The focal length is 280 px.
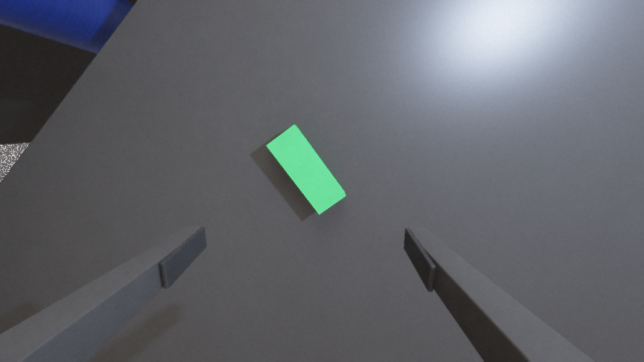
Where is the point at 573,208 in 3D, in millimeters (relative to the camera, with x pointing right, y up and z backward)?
(239, -26, -266)

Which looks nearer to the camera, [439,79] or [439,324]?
[439,79]

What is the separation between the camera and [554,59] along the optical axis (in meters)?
0.237

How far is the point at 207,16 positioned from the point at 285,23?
62 millimetres

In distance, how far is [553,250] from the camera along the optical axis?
0.902 ft

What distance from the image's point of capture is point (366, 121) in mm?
245

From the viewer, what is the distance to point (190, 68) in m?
0.233

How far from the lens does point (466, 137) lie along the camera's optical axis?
0.250 meters

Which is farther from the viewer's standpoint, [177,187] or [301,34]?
[177,187]

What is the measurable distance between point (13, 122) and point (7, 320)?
0.579 m

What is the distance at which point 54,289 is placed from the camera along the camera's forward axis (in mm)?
272

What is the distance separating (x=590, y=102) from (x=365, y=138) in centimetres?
19.9

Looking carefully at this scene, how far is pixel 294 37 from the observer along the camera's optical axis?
22.9 cm

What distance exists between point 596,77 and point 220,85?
1.055 ft

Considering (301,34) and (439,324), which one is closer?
(301,34)

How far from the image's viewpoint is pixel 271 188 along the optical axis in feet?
0.839

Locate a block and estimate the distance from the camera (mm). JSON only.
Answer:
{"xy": [306, 169], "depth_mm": 237}

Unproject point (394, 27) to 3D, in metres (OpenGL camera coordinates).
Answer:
(0.060, 0.126, -0.229)
